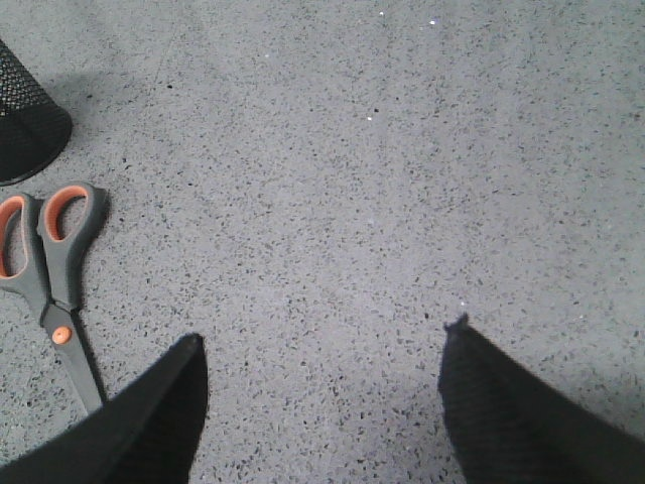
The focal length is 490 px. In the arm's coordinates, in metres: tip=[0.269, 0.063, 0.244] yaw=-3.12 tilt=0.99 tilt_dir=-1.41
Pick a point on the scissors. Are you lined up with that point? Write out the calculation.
Scissors: pixel (47, 281)
Where the gripper would land if lowered straight down: (393, 464)
Offset right in the image ≈ -0.196 m
Offset up in the image ≈ 0.111 m
Image right, in the arm's axes = (cos(yaw), sin(yaw)) = (cos(-3.12), sin(-3.12)) = (-1.000, -0.022)
Image up, in the arm's axes = (-sin(yaw), cos(yaw)) = (0.022, -1.000)
Move = offset right * image right + offset up * image up = -0.196 * (-1.000, -0.022) + 0.111 * (0.022, -1.000) = (0.198, -0.107) m
Target = tip + move = (0.269, 0.063) + (0.198, -0.107) = (0.467, -0.044) m
Distance to move = sqrt(0.198^2 + (-0.107)^2) = 0.225 m
Lined up (within 0.02 m)? 0.225 >= 0.02, so no
